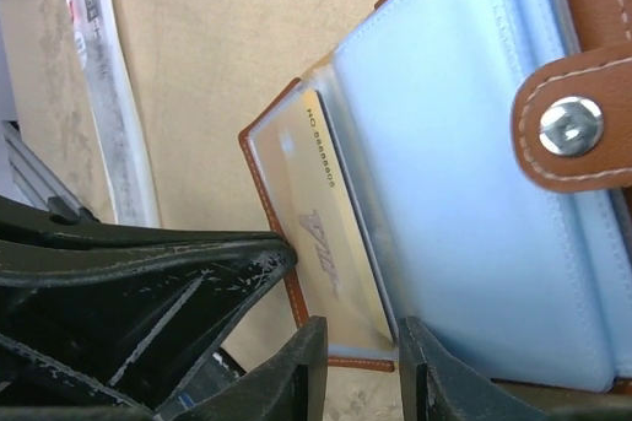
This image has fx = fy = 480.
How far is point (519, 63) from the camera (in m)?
0.095
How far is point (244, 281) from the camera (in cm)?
18.5
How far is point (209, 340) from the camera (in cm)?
18.4
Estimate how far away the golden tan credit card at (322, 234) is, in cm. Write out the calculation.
Actual span ≈ 9.0 cm
Opposite edges: (279, 105), (361, 349)
Span in pixels = √((361 - 279)² + (349 - 105)²) = 257 px
Distance from the camera = focal length × actual span / span in pixels = 480 × 9.0 / 257 = 16.8 cm
